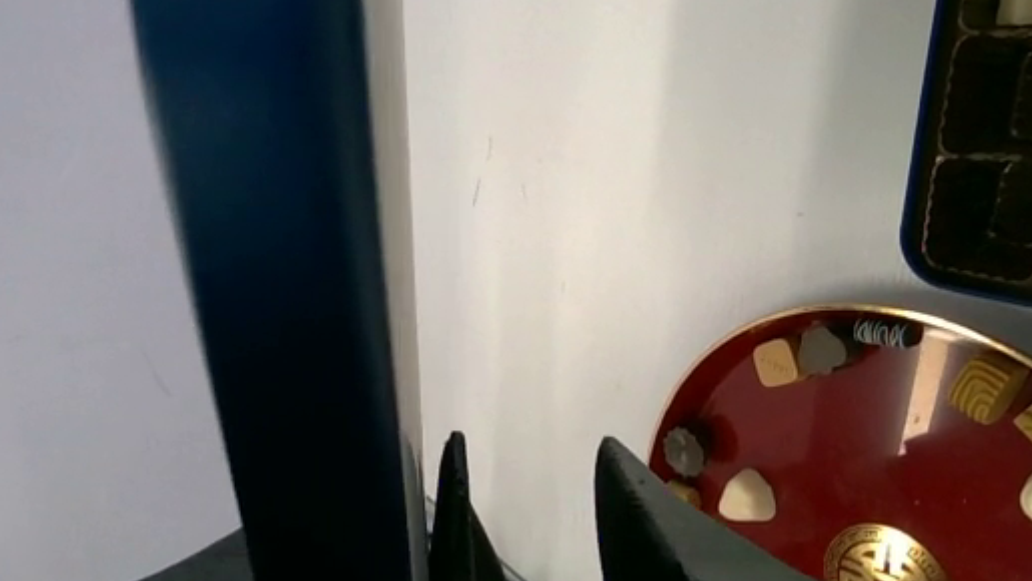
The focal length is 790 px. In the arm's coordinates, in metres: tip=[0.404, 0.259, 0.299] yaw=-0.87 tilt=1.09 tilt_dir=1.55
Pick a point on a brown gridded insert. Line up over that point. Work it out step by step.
Brown gridded insert: pixel (1026, 205)
Where the gripper would land: (1025, 314)
Error right in the image ≈ -0.013 m
Error up in the image ≈ 0.036 m
Image right, in the arm's axes = (cos(yaw), sin(yaw)) = (cos(-0.87), sin(-0.87)) = (0.645, -0.764)
Image up, in the arm's axes = (-sin(yaw), cos(yaw)) = (0.764, 0.645)
Move = error right × image right + error up × image up = -0.013 × (0.645, -0.764) + 0.036 × (0.764, 0.645) = (0.019, 0.033) m
New position = tip + move = (0.404, 0.259) + (0.019, 0.033) = (0.423, 0.292) m
Distance to move = √(0.019² + 0.033²) = 0.038 m
Lined up to begin with (within 0.02 m)? 0.038 ≥ 0.02, so no
